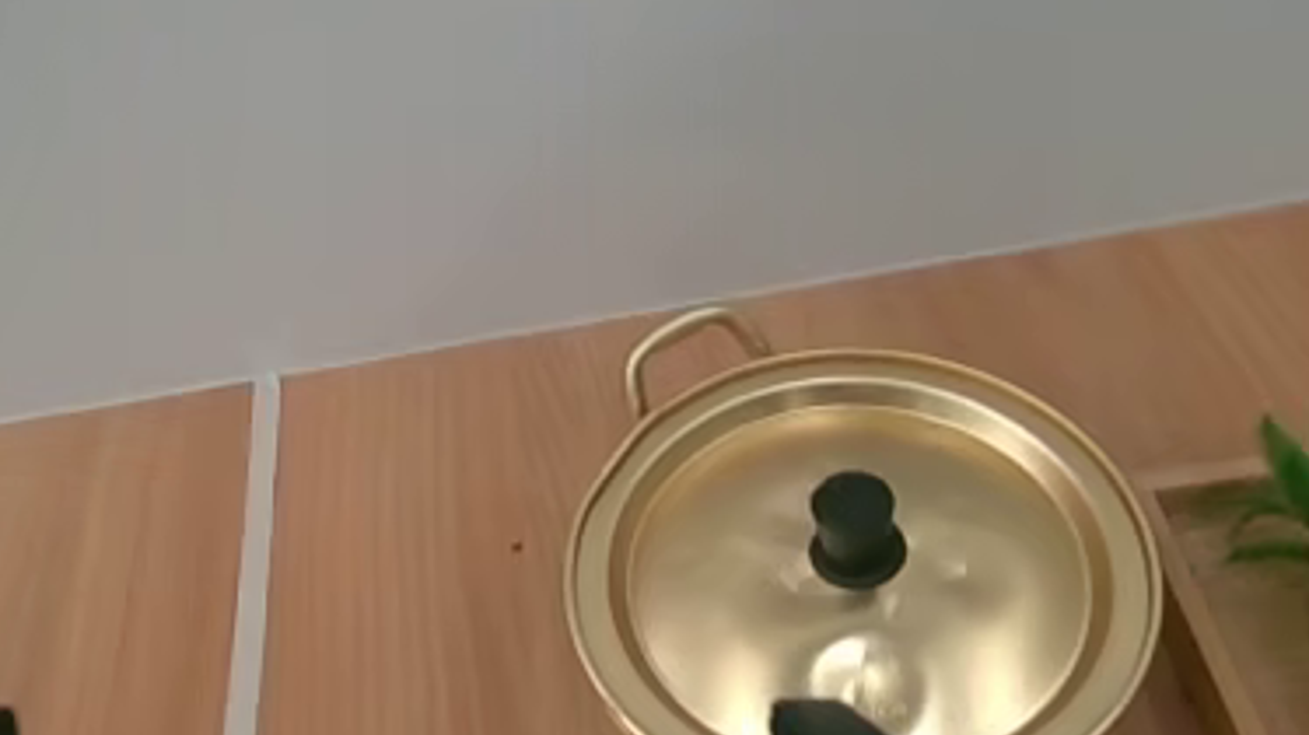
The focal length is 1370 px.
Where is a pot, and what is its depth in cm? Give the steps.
Position in the image: (869, 582)
Edges: (568, 544), (1160, 602)
Size in pixels = √((1160 − 568)² + (602 − 544)²) = 595 px
Physical size ≈ 17.0 cm
Distance from the camera = focal length × physical size ÷ size in pixels = 1370 × 17.0 ÷ 595 = 39.1 cm
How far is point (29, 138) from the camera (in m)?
0.511
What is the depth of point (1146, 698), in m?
0.435
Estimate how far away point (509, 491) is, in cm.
54.3
